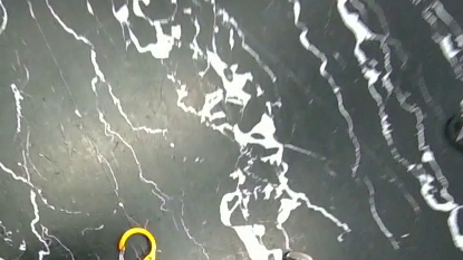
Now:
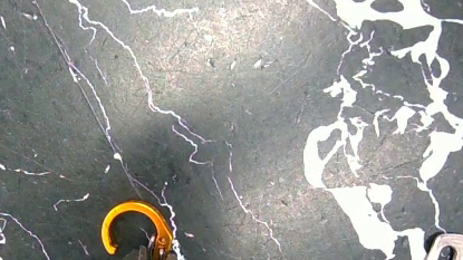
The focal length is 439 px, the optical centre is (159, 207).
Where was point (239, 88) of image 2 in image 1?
[187, 172]
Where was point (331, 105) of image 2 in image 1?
[233, 183]
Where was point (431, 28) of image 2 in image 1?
[278, 148]
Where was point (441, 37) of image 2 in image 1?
[283, 153]
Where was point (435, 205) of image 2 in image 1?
[286, 237]
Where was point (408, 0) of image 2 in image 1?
[267, 135]
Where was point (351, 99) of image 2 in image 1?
[243, 180]
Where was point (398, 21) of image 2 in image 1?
[263, 144]
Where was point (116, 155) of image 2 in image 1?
[120, 204]
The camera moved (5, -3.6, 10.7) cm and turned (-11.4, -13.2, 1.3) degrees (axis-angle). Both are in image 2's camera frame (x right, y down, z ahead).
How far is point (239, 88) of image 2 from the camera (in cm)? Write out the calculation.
Match in image 1: (187, 172)
Lens distortion: small
Without the rotation = (187, 172) rotated by (11.4, 13.2, -1.3) degrees = (293, 76)
Parallax in x = 293 - 239 = 54 px
Pixels from centre = 293 - 159 = 134 px
Depth = (focal length * move right - pixels from centre * move ahead) / parallax = (439 * 5 - 134 * 10.7) / 54 = (2195 - 1433.8) / 54 = 761.2 / 54 = 14.1 cm
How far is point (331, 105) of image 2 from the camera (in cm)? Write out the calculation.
Match in image 1: (233, 183)
Lens distortion: small
Without the rotation = (233, 183) rotated by (11.4, 13.2, -1.3) degrees = (346, 85)
Parallax in y = 85 - 105 = -20 px
Pixels from centre = 85 - 207 = -122 px
Depth = (focal length * move down - pixels from centre * move ahead) / parallax = (439 * (-3.6) - (-122) * 10.7) / (-20) = (-1580.4 - (-1305.4)) / (-20) = -275 / (-20) = 13.8 cm
